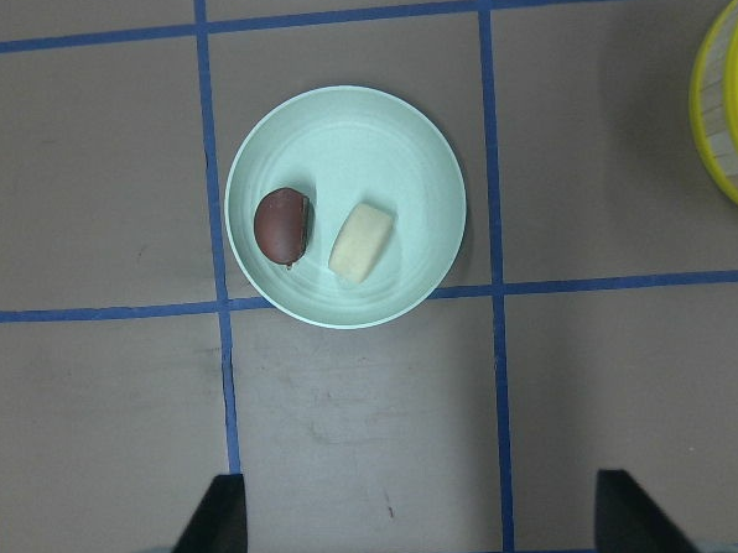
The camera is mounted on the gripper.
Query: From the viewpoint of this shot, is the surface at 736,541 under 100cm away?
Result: yes
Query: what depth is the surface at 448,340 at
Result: 50.0cm
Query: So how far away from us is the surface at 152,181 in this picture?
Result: 50.9cm
